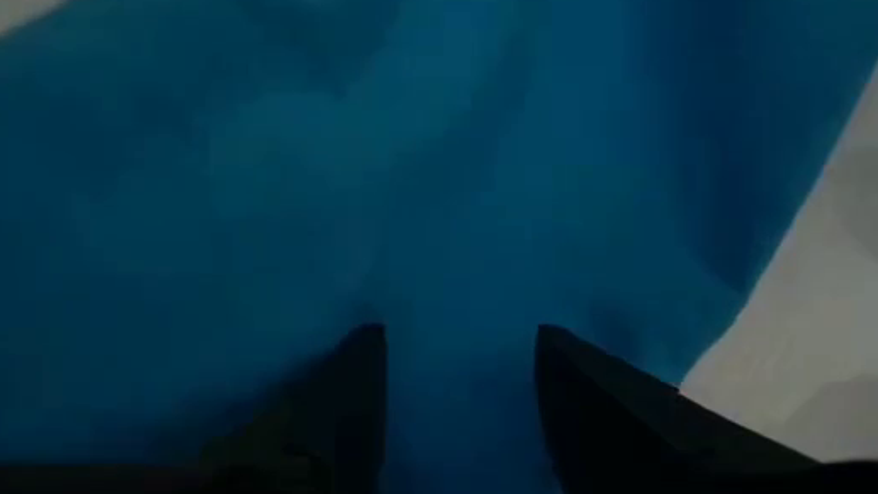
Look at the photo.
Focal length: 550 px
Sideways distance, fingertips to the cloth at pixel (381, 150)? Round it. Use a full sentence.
Lining my fingers up with the cloth at pixel (381, 150) takes a sideways move of 2 cm left.

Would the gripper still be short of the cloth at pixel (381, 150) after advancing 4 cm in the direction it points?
no

